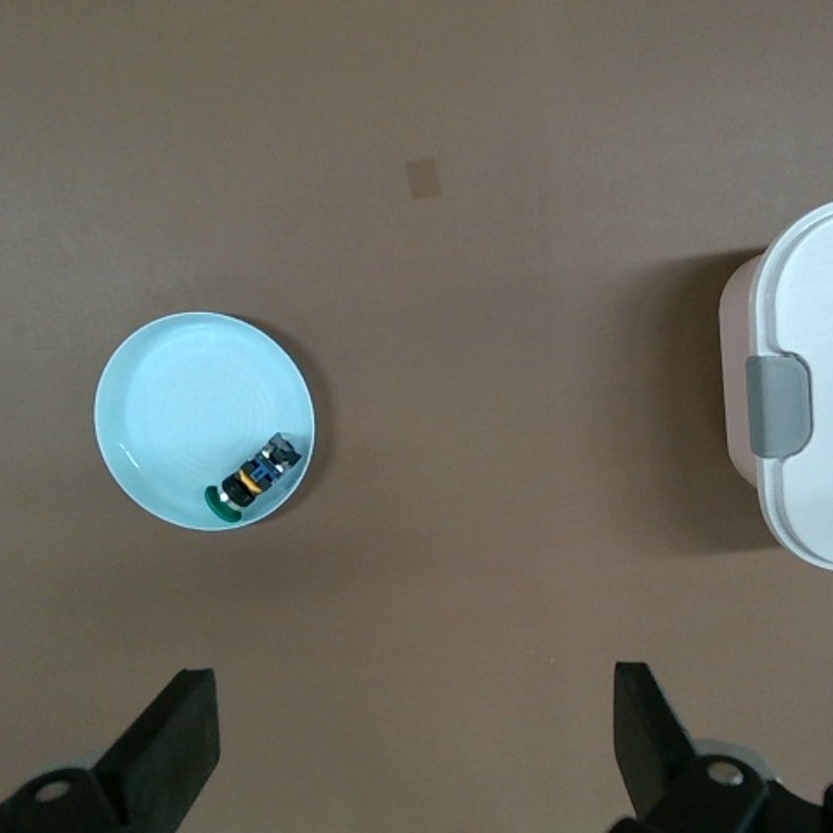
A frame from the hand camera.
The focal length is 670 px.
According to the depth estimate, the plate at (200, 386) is 56.7 centimeters from the camera.
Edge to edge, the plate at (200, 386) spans 18.5 centimeters.
